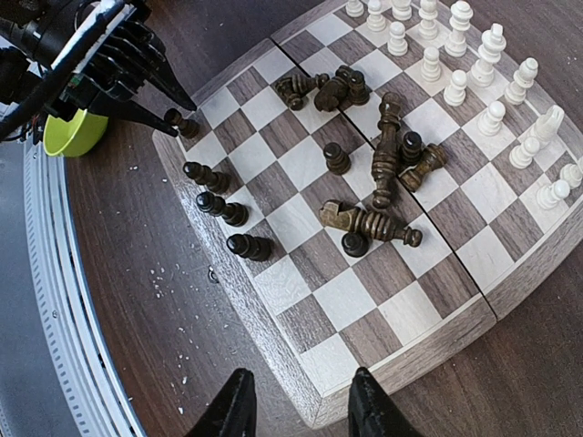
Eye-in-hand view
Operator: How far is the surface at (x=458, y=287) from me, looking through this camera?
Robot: 0.168 m
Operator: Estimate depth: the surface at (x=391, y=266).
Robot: 0.183 m
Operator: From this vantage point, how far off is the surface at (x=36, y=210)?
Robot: 0.355 m
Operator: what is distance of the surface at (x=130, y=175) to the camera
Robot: 0.300 m
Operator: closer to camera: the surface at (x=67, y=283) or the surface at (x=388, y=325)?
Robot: the surface at (x=388, y=325)
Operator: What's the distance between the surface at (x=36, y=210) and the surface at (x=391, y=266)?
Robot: 0.484 m
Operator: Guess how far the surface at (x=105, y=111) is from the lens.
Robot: 0.174 m
